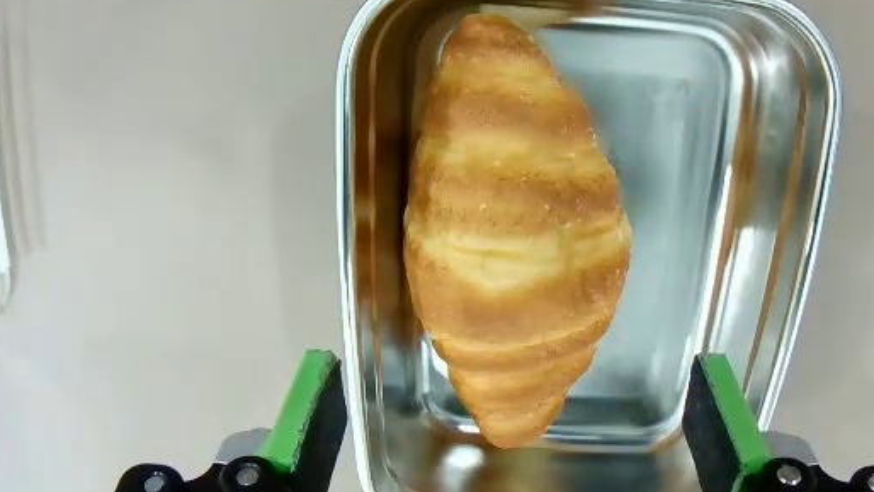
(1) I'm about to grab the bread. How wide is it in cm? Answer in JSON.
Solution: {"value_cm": 6.7}
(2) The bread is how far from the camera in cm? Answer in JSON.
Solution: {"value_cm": 16.4}
